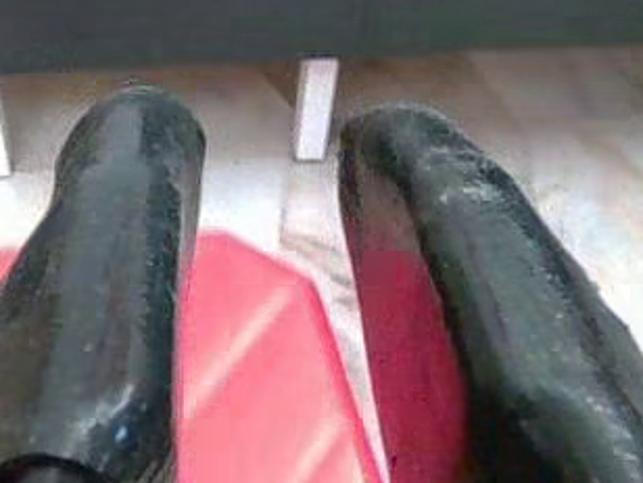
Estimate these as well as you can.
(1) Under 20in from the camera, point (324, 458)? True or false?
Solution: True
(2) Depth to point (612, 320), please. No need to be exact.
Solution: Measured from the camera, point (612, 320) is 3in away.
(3) What's the 3D distance point (282, 176) to point (403, 116)? No need to be exact.
Solution: The actual distance between point (282, 176) and point (403, 116) is close to 40in.
(4) From the camera's point of view, is point (282, 176) or point (403, 116) farther away?
Solution: Comparing point (403, 116) with point (282, 176), the object at greater depth is point (282, 176).
(5) Check whether the distance from the camera to point (449, 153) is below 2in. True or false?
Solution: False
